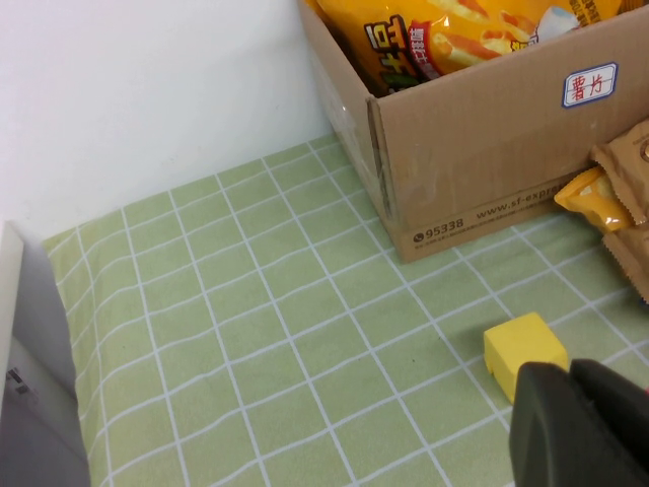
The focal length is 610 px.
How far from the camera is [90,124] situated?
595mm

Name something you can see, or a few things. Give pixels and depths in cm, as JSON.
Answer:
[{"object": "yellow cube", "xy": [522, 349], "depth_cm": 38.0}]

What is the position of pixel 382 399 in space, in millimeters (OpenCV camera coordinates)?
(42, 101, 419)

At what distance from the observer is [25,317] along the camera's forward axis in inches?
27.86

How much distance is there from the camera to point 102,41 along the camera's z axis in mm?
549

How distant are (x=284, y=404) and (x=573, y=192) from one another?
0.263 metres

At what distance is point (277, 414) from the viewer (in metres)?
0.427

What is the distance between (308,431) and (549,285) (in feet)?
0.679

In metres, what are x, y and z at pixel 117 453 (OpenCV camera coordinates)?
(-0.143, 0.141, 0.432)

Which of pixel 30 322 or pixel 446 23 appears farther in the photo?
pixel 30 322

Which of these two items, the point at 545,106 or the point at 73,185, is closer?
the point at 545,106

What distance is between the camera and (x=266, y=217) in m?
0.584

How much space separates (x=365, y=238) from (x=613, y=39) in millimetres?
238

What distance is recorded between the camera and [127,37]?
554 mm

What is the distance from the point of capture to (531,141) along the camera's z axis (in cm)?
43.8

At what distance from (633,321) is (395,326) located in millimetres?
162

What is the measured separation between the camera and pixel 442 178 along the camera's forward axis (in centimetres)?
43.9

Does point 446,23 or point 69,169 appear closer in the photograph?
point 446,23
